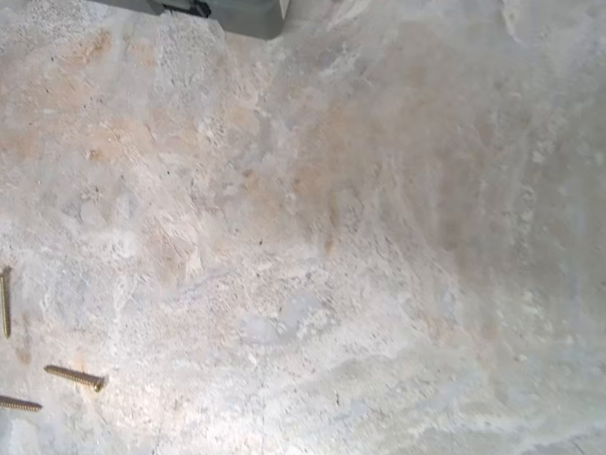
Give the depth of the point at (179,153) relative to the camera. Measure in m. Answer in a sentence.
Measured from the camera, the point at (179,153) is 0.239 metres away.
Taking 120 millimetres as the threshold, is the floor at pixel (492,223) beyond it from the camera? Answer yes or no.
Yes.
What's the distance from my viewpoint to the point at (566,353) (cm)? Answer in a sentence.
The point at (566,353) lies at roughly 22.4 centimetres from the camera.
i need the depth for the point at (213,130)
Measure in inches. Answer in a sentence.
The camera is separated from the point at (213,130) by 9.4 inches.
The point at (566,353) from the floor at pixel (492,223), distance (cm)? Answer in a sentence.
The point at (566,353) and the floor at pixel (492,223) are 6.2 centimetres apart.
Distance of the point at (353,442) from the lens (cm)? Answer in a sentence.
The camera is separated from the point at (353,442) by 22.8 centimetres.
